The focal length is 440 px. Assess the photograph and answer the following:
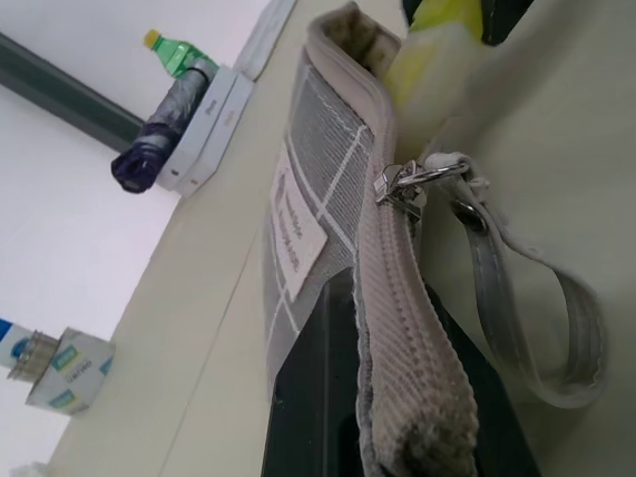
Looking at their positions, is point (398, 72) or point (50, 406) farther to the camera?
point (50, 406)

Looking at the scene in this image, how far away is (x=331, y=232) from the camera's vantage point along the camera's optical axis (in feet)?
0.371

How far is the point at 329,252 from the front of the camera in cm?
11.3

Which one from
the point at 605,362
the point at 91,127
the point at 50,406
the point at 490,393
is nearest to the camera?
the point at 490,393

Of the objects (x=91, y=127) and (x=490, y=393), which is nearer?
(x=490, y=393)

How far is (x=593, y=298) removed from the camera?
89mm

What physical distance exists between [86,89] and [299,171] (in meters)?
0.866

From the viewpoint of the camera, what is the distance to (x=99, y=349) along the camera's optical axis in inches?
19.94

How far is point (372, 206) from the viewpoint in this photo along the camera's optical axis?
74mm

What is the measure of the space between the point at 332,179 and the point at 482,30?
0.059 metres

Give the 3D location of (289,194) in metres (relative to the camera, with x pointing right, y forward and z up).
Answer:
(-0.009, 0.140, 0.014)

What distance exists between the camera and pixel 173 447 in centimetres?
25.5

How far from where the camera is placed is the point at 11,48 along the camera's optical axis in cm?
76.9

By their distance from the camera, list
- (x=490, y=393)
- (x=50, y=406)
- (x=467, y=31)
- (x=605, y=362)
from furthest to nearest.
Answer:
(x=50, y=406), (x=467, y=31), (x=605, y=362), (x=490, y=393)

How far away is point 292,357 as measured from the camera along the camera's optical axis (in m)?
0.069

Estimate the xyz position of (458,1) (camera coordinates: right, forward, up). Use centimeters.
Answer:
(3.8, 11.7, 6.4)

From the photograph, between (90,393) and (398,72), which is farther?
(90,393)

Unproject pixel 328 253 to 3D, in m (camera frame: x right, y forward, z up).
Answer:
(0.003, 0.114, -0.004)

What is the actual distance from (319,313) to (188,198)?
1.843ft

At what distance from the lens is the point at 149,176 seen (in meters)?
0.533

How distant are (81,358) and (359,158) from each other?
1.624 feet

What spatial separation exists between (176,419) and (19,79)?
0.775 metres

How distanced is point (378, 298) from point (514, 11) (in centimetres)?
9.8
